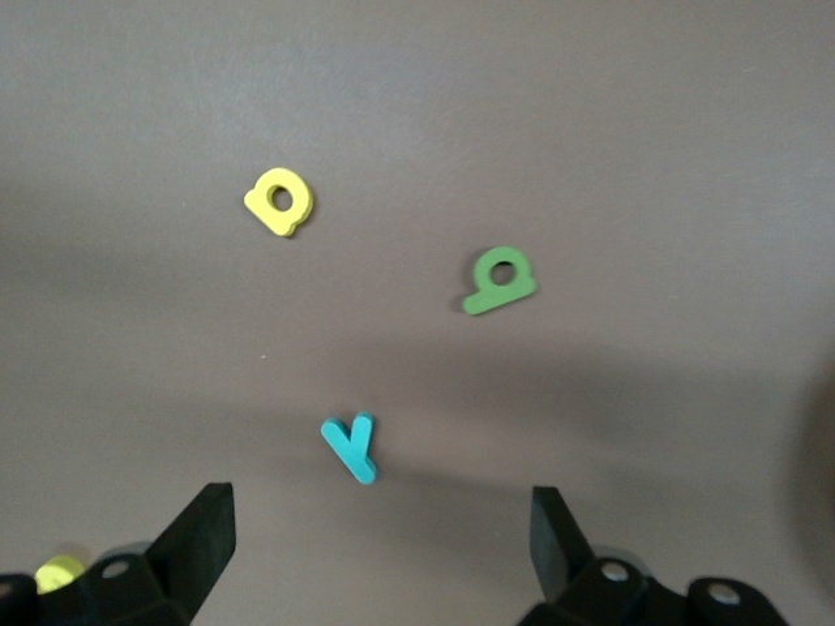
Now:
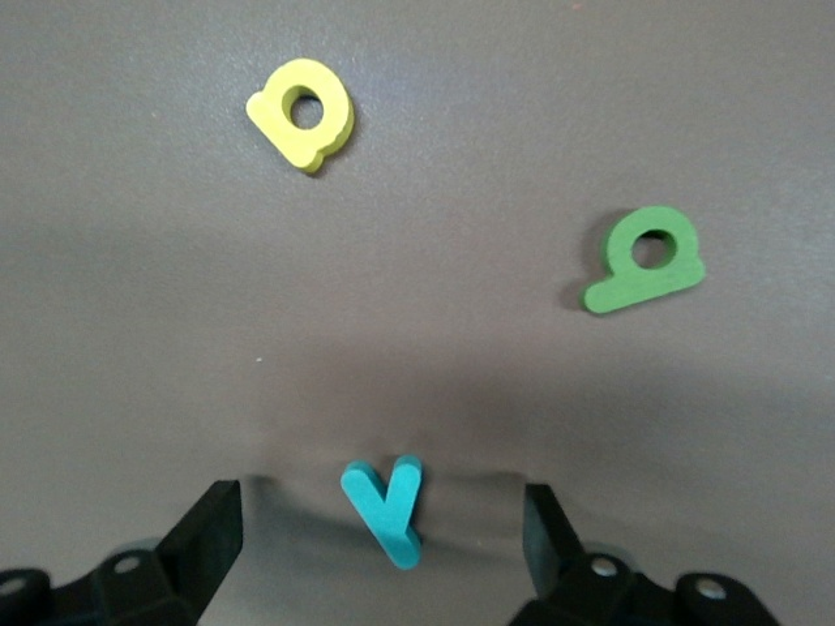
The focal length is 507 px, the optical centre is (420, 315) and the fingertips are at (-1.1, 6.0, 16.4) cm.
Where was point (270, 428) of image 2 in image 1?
[273, 400]
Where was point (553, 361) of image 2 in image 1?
[449, 346]
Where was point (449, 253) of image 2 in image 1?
[379, 282]
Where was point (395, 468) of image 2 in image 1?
[355, 420]
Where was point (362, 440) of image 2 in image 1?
[332, 403]
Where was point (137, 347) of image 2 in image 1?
[181, 353]
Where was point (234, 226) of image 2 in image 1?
[240, 272]
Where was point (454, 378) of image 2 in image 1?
[389, 360]
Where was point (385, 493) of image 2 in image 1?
[349, 436]
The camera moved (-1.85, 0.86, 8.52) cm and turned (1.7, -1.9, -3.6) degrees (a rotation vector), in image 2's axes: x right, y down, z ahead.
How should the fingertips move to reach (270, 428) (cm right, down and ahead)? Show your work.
In image 1: (273, 400)
Lens distortion: small
Corrected for the turn = (273, 400) rotated by (-1.7, 1.9, 3.6) degrees = (285, 406)
Parallax in y = 406 - 428 = -22 px
Pixels from centre = 406 - 315 = 91 px
Depth = (focal length * move down - pixels from centre * move ahead) / parallax = (507 * 0.86 - 91 * 8.52) / (-22) = (436.02 - 775.32) / (-22) = -339.3 / (-22) = 15.4 cm
Right of the camera = (x - centre x) * depth / focal length = (270 - 420) * 15.4 / 507 = -4.6 cm
Down from the camera = (y - centre y) * depth / focal length = (428 - 315) * 15.4 / 507 = 3.4 cm
From the fingertips = (right, down, depth) - fingertips = (-4.6, 3.4, 15.4) - (-1.1, 6.0, 16.4) = (-3.5, -2.6, -1.0) cm
Between the fingers? no
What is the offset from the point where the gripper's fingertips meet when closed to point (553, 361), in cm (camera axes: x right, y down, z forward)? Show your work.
In image 1: (449, 346)
Lens distortion: small
Corrected for the turn = (449, 346) rotated by (-1.7, 1.9, 3.6) degrees = (463, 364)
Parallax in x = 463 - 553 = -90 px
Pixels from centre = 463 - 420 = 43 px
Depth = (focal length * move right - pixels from centre * move ahead) / parallax = (507 * (-1.85) - 43 * 8.52) / (-90) = (-937.95 - 366.36) / (-90) = -1304.31 / (-90) = 14.5 cm
Right of the camera = (x - centre x) * depth / focal length = (553 - 420) * 14.5 / 507 = 3.8 cm
Down from the camera = (y - centre y) * depth / focal length = (361 - 315) * 14.5 / 507 = 1.3 cm
From the fingertips = (right, down, depth) - fingertips = (3.8, 1.3, 14.5) - (-1.1, 6.0, 16.4) = (4.9, -4.7, -1.9) cm
Between the fingers? no
